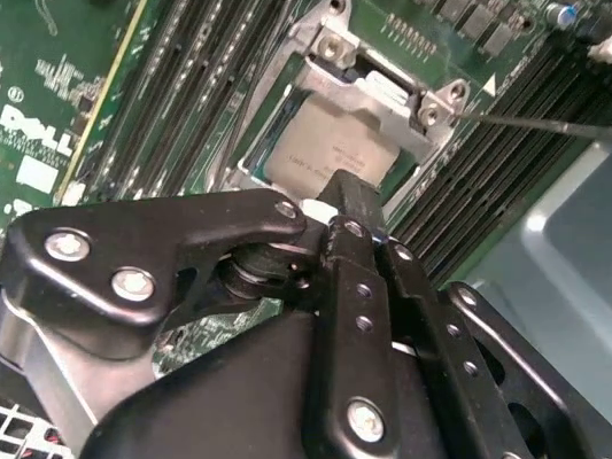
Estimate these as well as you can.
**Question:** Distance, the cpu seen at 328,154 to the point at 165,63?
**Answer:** 0.068 m

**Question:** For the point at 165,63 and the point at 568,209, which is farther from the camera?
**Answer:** the point at 568,209

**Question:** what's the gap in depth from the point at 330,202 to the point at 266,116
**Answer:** 0.025 m

